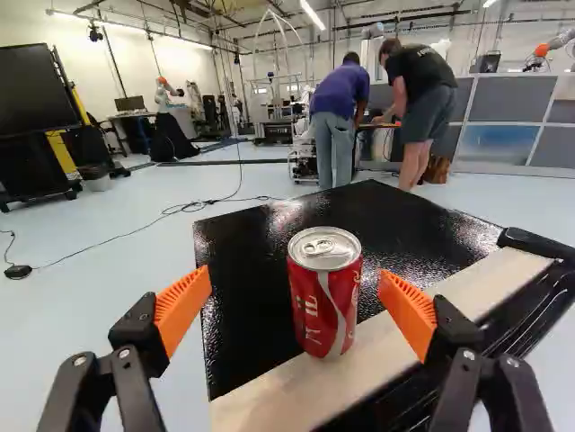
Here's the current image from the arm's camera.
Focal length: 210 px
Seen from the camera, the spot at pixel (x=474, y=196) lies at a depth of 7.9 feet.
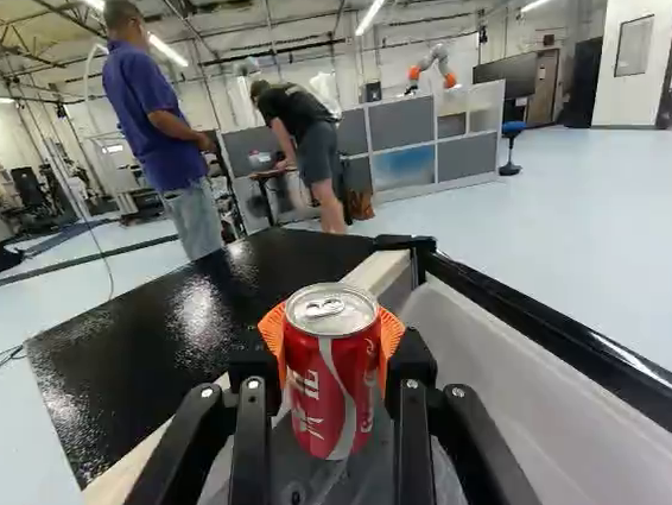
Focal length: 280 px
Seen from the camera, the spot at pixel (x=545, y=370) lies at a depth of 0.9 feet.
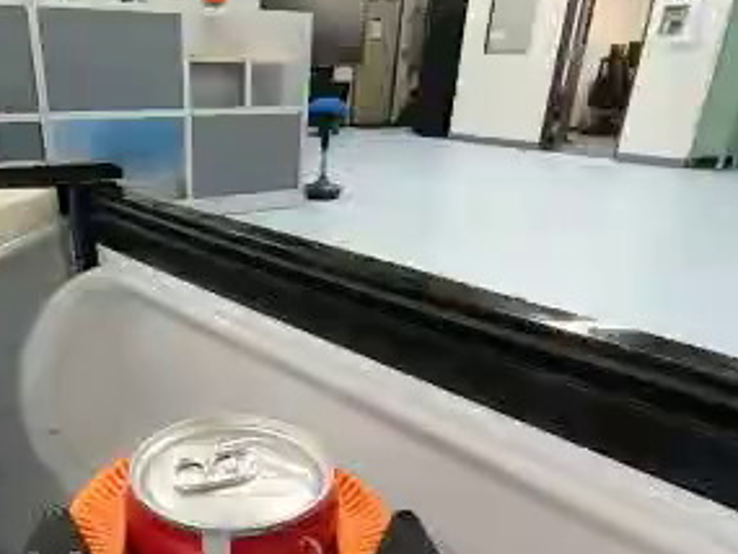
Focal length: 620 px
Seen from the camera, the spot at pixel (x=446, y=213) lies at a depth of 15.6 feet.
